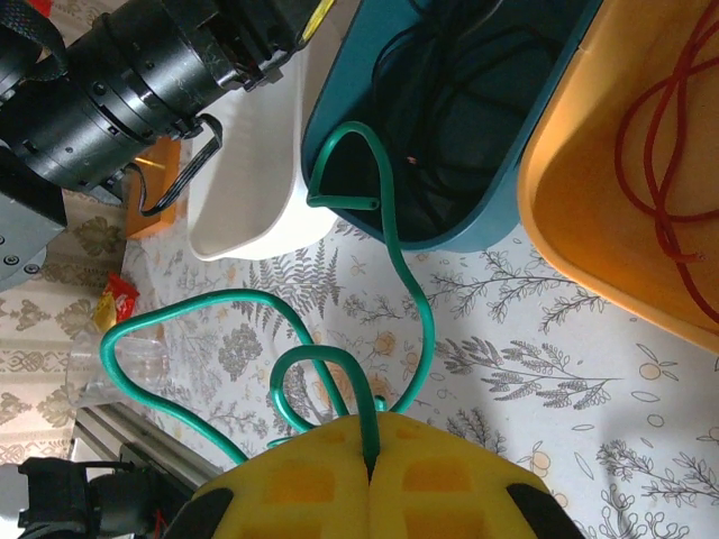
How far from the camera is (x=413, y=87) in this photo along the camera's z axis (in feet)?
1.099

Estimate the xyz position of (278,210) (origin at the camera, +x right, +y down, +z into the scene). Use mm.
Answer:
(-83, -57, 428)

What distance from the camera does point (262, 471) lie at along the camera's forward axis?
6.8 cm

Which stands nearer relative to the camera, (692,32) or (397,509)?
(397,509)

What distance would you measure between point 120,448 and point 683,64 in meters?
0.677

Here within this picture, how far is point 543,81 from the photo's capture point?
0.876 feet

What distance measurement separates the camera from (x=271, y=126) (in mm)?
460

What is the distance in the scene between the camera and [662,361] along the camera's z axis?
0.207m

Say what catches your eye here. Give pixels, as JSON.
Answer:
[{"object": "green cable", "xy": [408, 281]}]

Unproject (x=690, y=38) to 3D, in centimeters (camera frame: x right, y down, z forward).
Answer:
(16.1, -11.3, 21.3)

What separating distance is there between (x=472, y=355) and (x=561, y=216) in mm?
102

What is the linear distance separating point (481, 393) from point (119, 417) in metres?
0.547

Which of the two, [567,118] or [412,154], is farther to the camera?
[412,154]

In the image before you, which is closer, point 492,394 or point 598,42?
point 598,42

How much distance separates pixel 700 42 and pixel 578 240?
0.360ft

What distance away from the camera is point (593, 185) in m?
0.230

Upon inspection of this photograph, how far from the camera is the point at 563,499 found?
0.226 metres

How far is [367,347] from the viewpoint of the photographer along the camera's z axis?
0.330 metres
